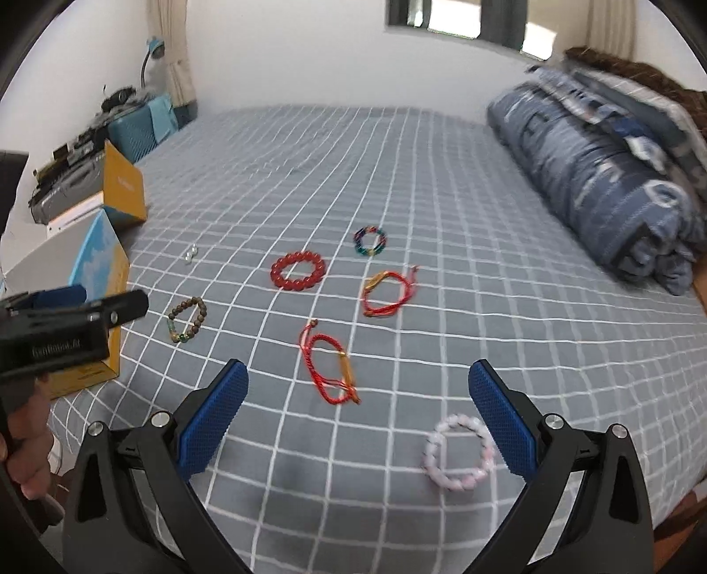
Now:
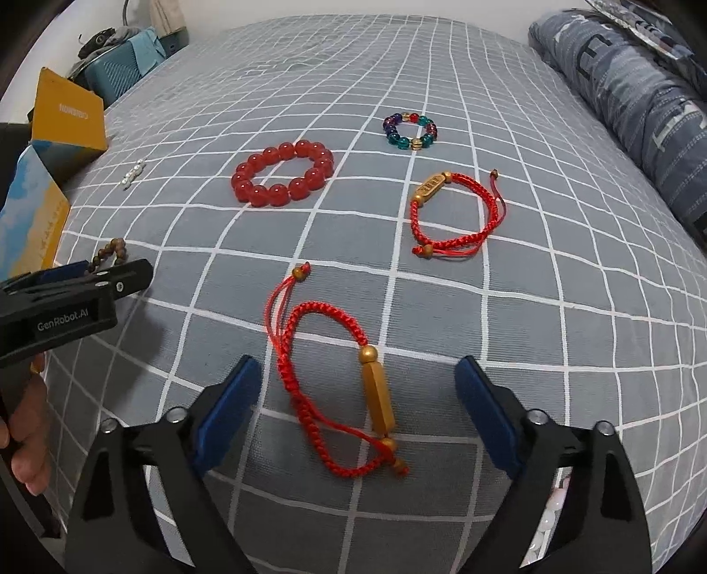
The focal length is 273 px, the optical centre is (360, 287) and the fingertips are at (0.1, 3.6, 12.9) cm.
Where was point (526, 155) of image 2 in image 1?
[445, 248]
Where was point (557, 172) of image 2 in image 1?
[465, 258]
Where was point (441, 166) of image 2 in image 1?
[384, 267]
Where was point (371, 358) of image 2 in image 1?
[344, 356]
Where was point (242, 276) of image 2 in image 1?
[285, 324]
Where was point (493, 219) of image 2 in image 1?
[407, 295]
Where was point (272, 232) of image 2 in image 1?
[297, 304]
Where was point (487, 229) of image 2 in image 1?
[402, 301]
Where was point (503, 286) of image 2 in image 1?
[408, 328]
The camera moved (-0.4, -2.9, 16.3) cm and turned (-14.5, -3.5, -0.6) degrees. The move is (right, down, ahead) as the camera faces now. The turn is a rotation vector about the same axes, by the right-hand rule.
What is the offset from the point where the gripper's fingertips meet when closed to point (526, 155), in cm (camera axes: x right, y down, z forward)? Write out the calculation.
Same point in image 1: (445, 248)
Lens distortion: too large to triangulate
Estimated depth ≈ 20.4 cm
Right of the camera ≈ 16.0 cm
Down from the camera ≈ -12.8 cm
Offset = (right, down, depth) - fingertips = (16.0, -12.8, 20.4) - (0.1, 3.6, 12.9) = (15.9, -16.4, 7.5) cm
Would closing now pinch that exact spot? no
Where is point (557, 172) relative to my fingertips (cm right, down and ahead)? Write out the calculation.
Same point in image 1: (465, 258)
Lens distortion: too large to triangulate
Estimated depth ≈ 19.2 cm
Right of the camera ≈ 18.7 cm
Down from the camera ≈ -10.9 cm
Offset = (right, down, depth) - fingertips = (18.7, -10.9, 19.2) - (0.1, 3.6, 12.9) = (18.6, -14.5, 6.3) cm
Would closing now pinch that exact spot? no
